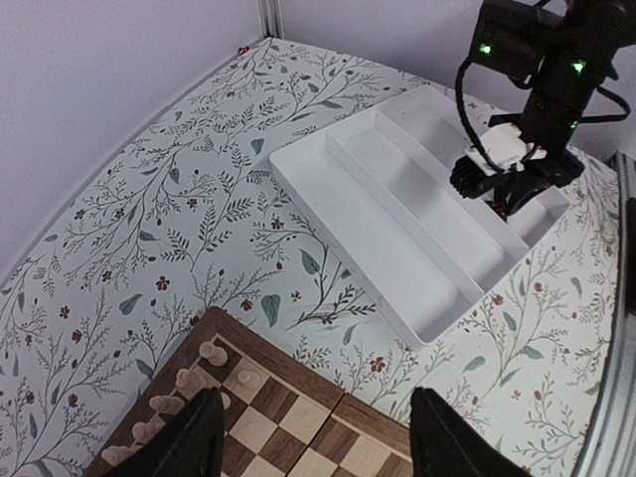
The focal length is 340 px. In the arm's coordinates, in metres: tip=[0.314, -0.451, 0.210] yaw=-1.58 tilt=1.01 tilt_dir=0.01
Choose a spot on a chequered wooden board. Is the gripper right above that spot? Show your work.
Chequered wooden board: pixel (294, 426)
Spot straight below the gripper: (323, 418)
Gap right in the image ≈ -0.024 m
Gap up in the image ≈ -0.007 m
Image right, in the arm's axes = (cos(yaw), sin(yaw)) = (cos(-1.58), sin(-1.58)) = (-0.009, -1.000)
Image up, in the arm's axes = (-sin(yaw), cos(yaw)) = (1.000, -0.009)
Move = gap right * image right + gap up * image up = -0.024 * (-0.009, -1.000) + (-0.007) * (1.000, -0.009) = (-0.007, 0.024) m
Goal = tip + move = (0.314, -0.451) + (-0.007, 0.024) = (0.307, -0.427) m
Distance to move = sqrt((-0.007)^2 + 0.024^2) = 0.025 m
Lined up (within 0.02 m)? 0.025 >= 0.02, so no
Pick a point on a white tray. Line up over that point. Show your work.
White tray: pixel (424, 248)
Spot straight below the gripper: (323, 418)
Gap right in the image ≈ 0.107 m
Gap up in the image ≈ 0.162 m
Image right, in the arm's axes = (cos(yaw), sin(yaw)) = (cos(-1.58), sin(-1.58)) = (-0.009, -1.000)
Image up, in the arm's axes = (-sin(yaw), cos(yaw)) = (1.000, -0.009)
Move = gap right * image right + gap up * image up = 0.107 * (-0.009, -1.000) + 0.162 * (1.000, -0.009) = (0.161, -0.108) m
Goal = tip + move = (0.314, -0.451) + (0.161, -0.108) = (0.475, -0.559) m
Distance to move = sqrt(0.161^2 + (-0.108)^2) = 0.194 m
Lined up to begin with (within 0.02 m)? 0.194 >= 0.02, so no
